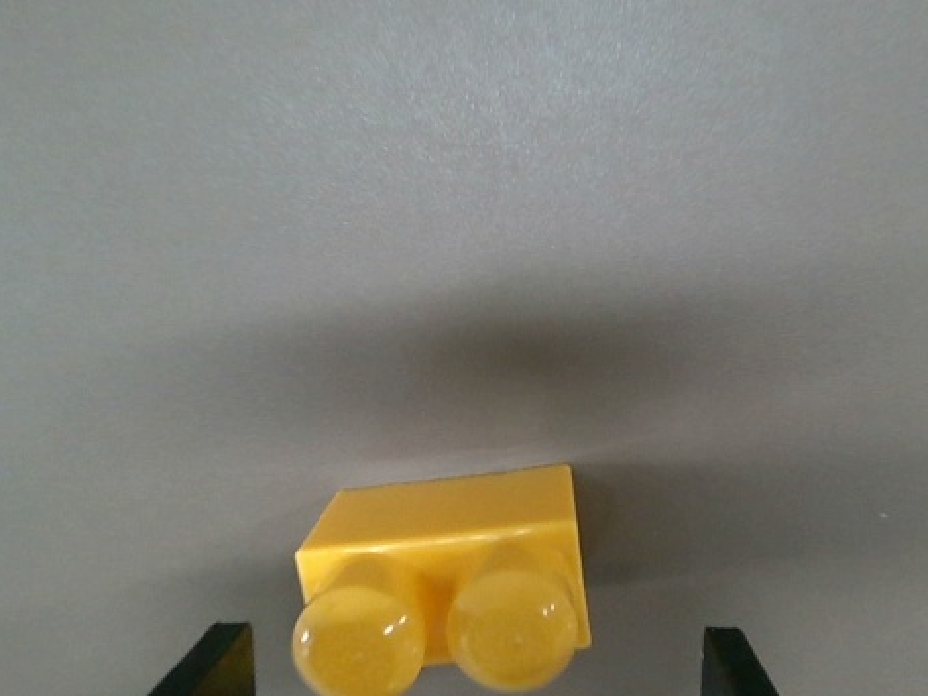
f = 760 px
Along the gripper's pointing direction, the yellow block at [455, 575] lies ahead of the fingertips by 0.6 cm.
